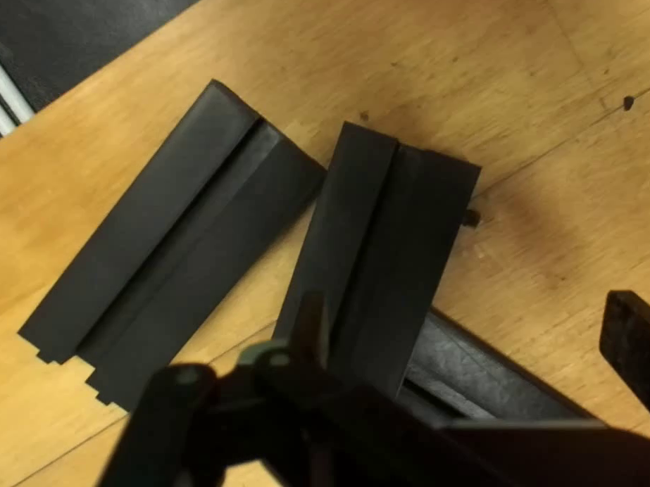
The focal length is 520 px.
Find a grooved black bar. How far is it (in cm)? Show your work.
Location: (209, 132)
Edge pixels: (39, 350), (237, 97)
Apparent size = √((237 − 39)² + (350 − 97)²) = 321 px
Real size ≈ 15.0 cm
Distance = focal length × real size ÷ apparent size = 520 × 15.0 ÷ 321 = 24.3 cm
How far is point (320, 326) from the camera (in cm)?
13.3
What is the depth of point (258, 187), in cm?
23.0
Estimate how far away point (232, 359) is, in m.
0.258
